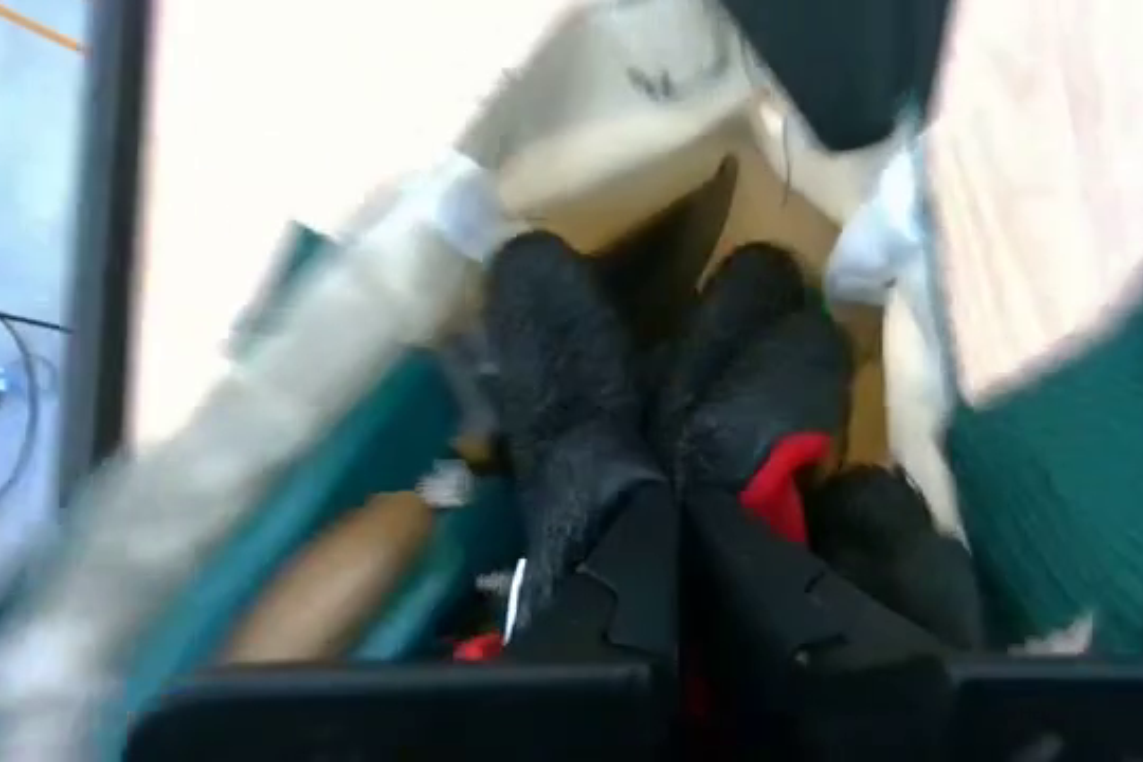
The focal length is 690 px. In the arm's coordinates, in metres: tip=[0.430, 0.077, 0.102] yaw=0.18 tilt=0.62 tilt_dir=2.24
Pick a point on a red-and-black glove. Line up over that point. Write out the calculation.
Red-and-black glove: at (623, 382)
Spot straight below the gripper: (752, 511)
Error right in the image ≈ -0.007 m
Error up in the image ≈ 0.019 m
Image right, in the arm's axes = (cos(yaw), sin(yaw)) = (cos(0.18), sin(0.18)) = (0.984, 0.179)
Image up, in the arm's axes = (-sin(yaw), cos(yaw)) = (-0.179, 0.984)
Move = error right × image right + error up × image up = -0.007 × (0.984, 0.179) + 0.019 × (-0.179, 0.984) = (-0.010, 0.017) m
Goal = tip + move = (0.430, 0.077) + (-0.010, 0.017) = (0.420, 0.094) m
Distance to move = √((-0.010)² + 0.017²) = 0.01972 m
Lined up to begin with (within 0.02 m)? 0.01972 < 0.02, so yes
